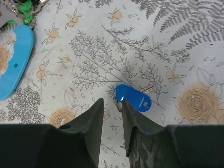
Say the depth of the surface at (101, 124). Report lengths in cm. 12.0cm
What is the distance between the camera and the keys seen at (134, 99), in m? 0.164m
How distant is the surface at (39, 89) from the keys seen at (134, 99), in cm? 13.4cm
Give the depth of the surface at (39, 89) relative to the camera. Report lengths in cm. 19.2cm
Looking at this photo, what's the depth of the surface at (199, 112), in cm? 15.9cm
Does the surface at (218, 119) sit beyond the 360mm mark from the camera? nope
